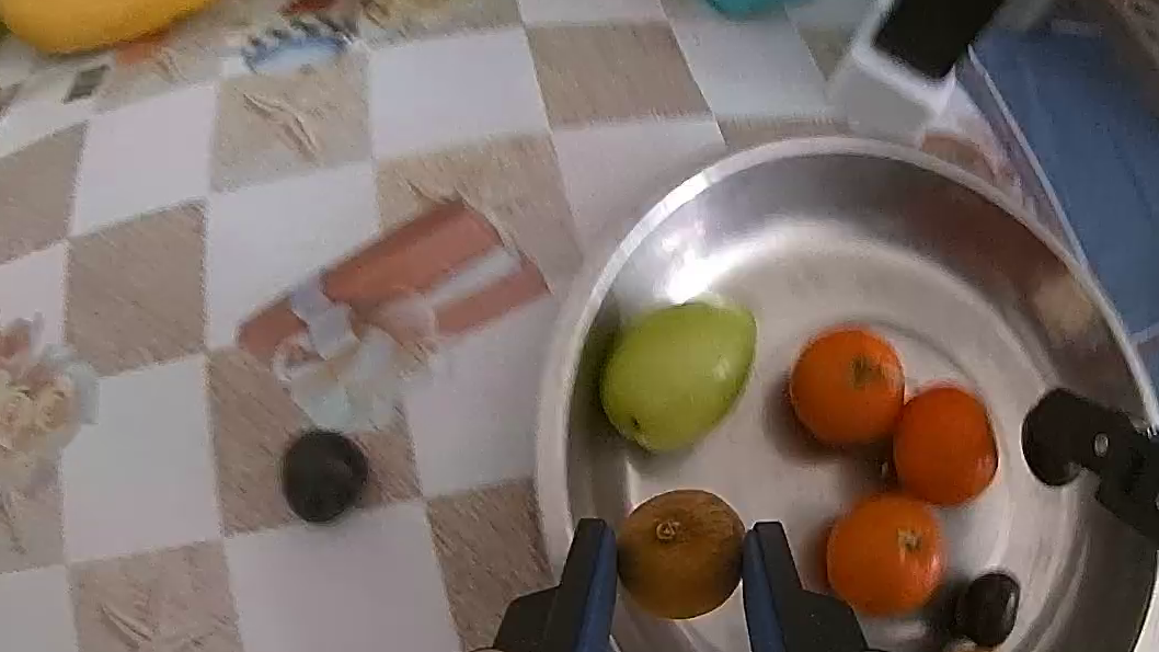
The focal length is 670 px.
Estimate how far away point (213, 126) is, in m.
0.211
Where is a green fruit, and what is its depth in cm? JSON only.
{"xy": [674, 374], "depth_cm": 18.2}
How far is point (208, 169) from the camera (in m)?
0.205
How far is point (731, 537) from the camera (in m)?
0.127
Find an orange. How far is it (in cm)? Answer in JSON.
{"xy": [845, 388], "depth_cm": 19.7}
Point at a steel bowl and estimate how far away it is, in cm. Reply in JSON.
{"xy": [821, 236], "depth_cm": 24.5}
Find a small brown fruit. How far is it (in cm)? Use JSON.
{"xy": [680, 541], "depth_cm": 12.3}
